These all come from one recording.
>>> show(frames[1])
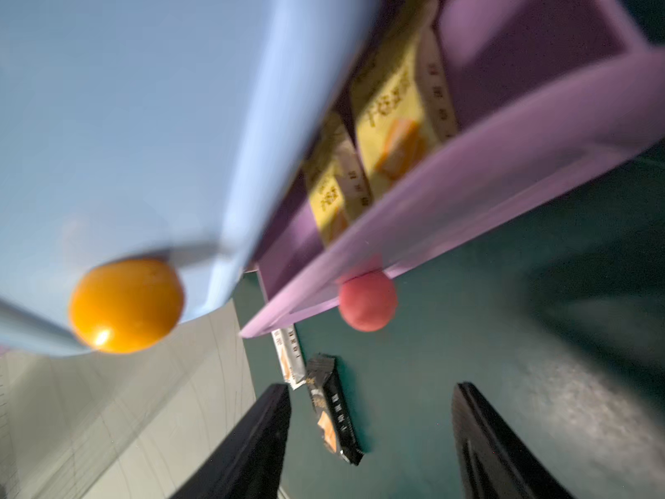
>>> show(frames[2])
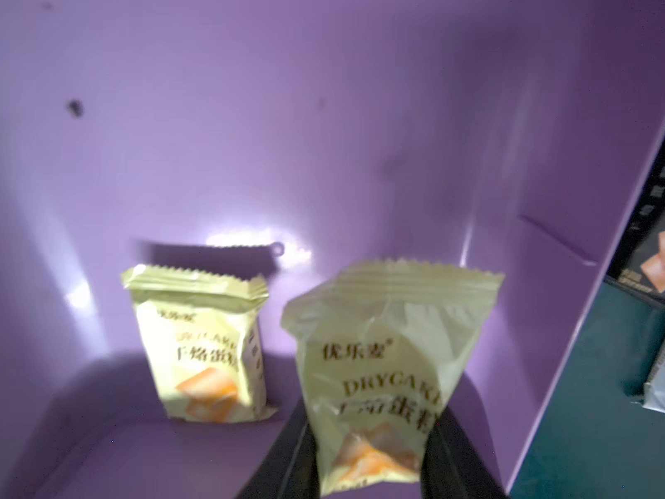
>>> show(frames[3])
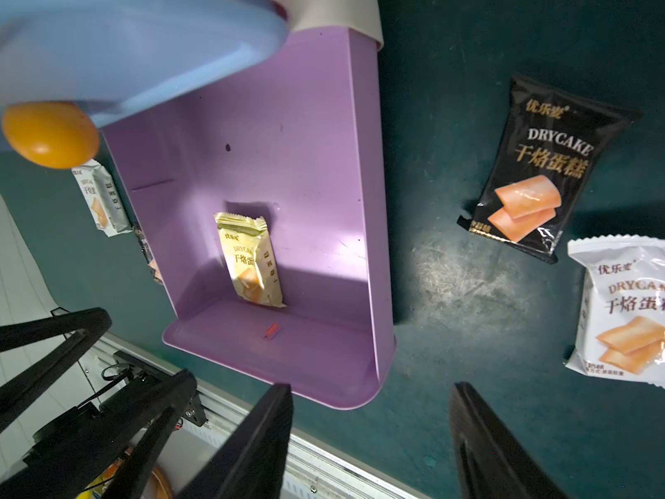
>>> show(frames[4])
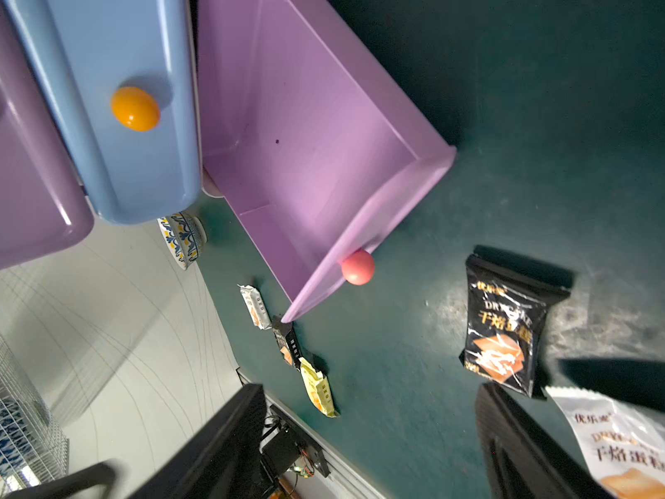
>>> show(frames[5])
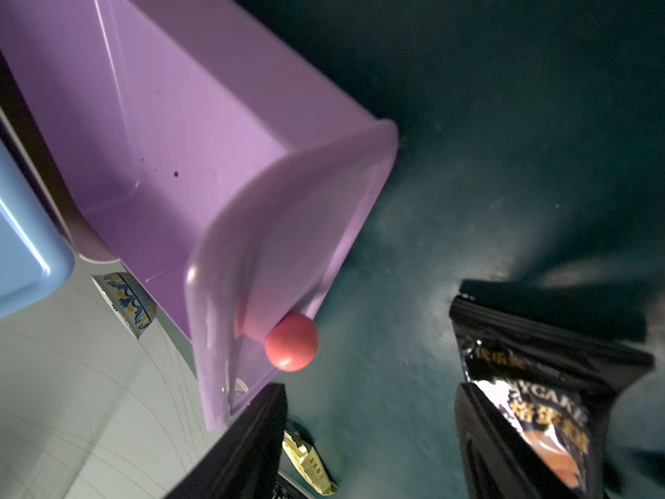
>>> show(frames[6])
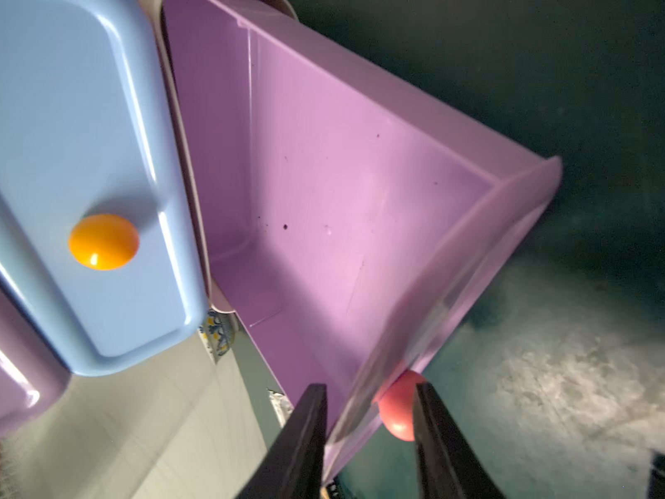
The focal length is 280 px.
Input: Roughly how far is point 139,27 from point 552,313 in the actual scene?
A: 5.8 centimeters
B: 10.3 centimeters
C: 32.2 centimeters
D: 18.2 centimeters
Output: D: 18.2 centimeters
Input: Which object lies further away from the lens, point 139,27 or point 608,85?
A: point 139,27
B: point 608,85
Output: A: point 139,27
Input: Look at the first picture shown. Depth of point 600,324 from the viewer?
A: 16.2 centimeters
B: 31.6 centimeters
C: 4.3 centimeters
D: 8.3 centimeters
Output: D: 8.3 centimeters
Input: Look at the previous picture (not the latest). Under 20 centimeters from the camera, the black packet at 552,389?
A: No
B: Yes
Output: B: Yes
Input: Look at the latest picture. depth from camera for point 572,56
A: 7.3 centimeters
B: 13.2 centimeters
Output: A: 7.3 centimeters
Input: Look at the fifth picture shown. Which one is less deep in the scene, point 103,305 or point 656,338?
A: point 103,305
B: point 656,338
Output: B: point 656,338
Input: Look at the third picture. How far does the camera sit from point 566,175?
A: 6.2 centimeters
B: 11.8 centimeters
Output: B: 11.8 centimeters
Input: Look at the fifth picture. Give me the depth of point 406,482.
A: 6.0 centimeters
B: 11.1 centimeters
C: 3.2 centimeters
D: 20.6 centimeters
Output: D: 20.6 centimeters
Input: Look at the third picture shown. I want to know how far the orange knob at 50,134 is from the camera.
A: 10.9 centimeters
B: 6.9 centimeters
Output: A: 10.9 centimeters
